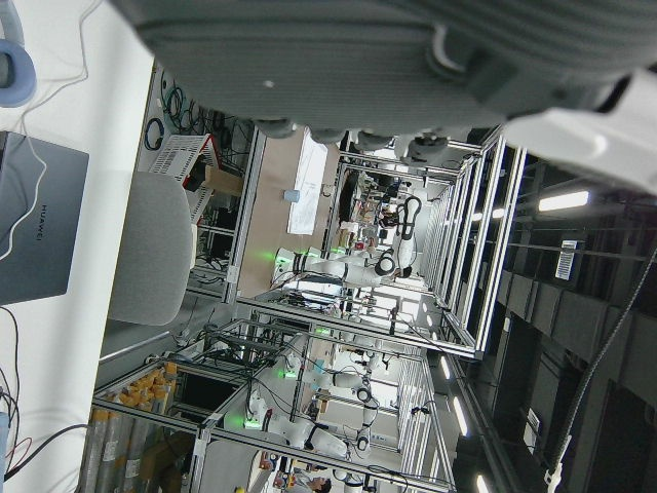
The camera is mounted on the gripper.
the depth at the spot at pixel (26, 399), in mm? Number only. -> 958
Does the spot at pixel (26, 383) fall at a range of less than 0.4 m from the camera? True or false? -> False.
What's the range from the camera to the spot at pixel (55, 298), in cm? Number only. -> 96.4
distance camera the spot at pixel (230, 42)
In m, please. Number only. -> 0.097
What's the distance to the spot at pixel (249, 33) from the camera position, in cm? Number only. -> 9.5
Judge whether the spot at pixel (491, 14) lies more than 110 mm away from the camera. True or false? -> False.
